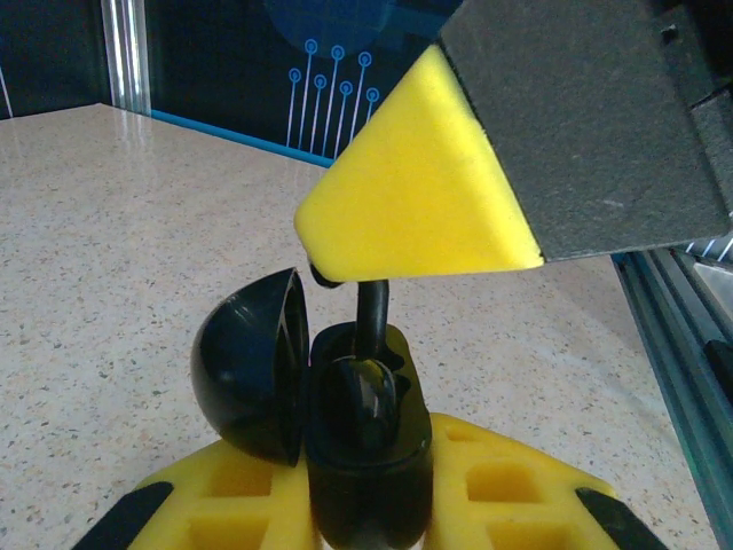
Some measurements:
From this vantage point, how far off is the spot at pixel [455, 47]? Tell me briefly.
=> It's roughly 6.0 cm from the lens.
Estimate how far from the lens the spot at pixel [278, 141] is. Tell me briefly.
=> 64.3 cm from the camera.
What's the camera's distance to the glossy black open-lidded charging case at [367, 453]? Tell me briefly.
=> Roughly 6.3 cm.
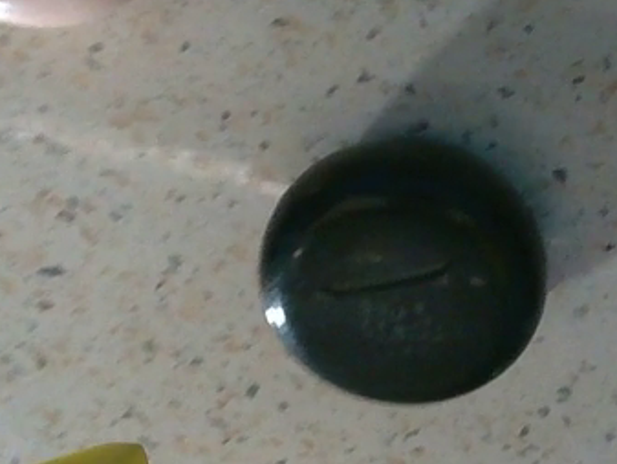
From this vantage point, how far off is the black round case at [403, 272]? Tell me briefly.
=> It's roughly 11.5 cm from the lens.
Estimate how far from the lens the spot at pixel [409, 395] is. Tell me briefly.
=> 12.6 cm from the camera.
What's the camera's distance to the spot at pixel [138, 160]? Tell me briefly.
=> Roughly 13.7 cm.
